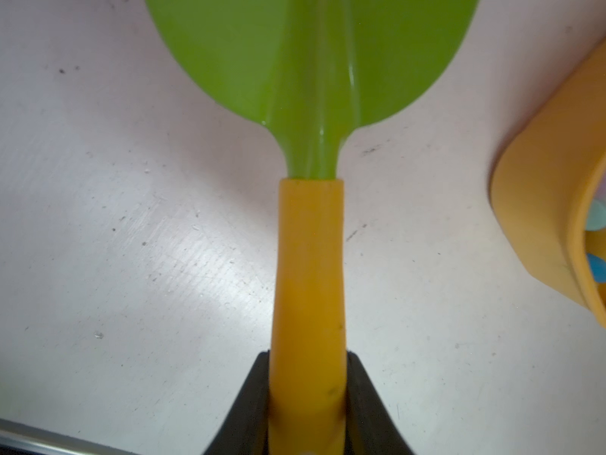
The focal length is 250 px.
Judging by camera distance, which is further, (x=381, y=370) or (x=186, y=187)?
(x=381, y=370)

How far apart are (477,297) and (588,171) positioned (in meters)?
0.132

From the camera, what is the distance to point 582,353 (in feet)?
1.000

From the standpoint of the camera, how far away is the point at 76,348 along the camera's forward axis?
0.501ft

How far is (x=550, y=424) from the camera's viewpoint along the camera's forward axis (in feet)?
1.105

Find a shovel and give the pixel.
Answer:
(310, 251)

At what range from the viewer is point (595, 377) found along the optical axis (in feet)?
1.088

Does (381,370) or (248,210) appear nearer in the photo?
(248,210)

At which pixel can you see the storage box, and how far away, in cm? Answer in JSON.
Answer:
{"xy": [537, 220], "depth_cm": 15.5}

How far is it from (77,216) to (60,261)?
2.6cm

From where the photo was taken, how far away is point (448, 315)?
22.5 cm

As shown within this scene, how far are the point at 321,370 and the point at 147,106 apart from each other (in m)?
0.133

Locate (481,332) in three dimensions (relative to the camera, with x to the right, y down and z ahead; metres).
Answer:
(0.171, 0.094, 0.244)

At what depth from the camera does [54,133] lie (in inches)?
4.64

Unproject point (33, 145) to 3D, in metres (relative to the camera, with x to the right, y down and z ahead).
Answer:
(-0.124, -0.036, 0.118)

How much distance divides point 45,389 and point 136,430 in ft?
0.203

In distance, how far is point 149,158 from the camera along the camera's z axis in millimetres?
130

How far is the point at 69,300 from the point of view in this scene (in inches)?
5.64

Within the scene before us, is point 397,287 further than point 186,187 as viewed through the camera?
Yes
